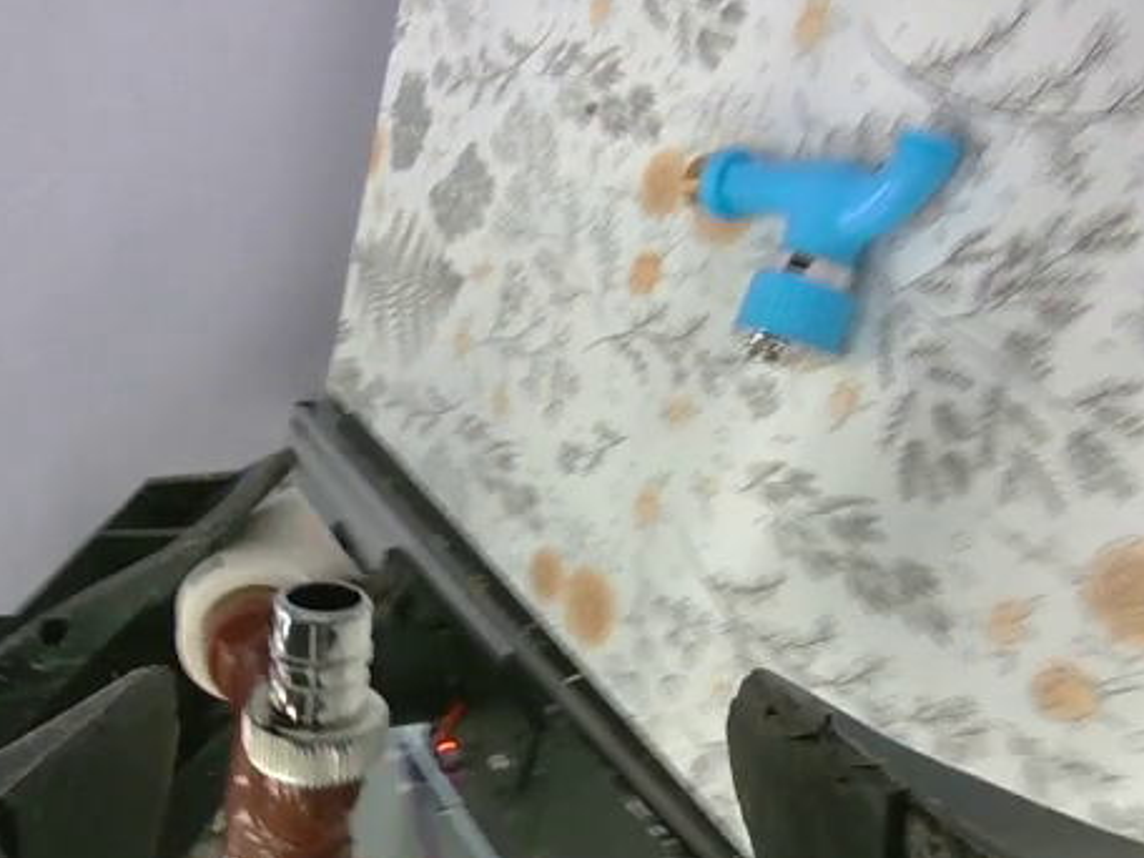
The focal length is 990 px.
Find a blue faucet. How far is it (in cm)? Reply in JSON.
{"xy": [839, 204], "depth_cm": 33.0}
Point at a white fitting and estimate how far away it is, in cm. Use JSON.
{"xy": [287, 548], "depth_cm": 26.5}
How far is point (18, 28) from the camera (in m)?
0.60
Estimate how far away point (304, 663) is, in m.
0.16
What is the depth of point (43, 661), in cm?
26.7
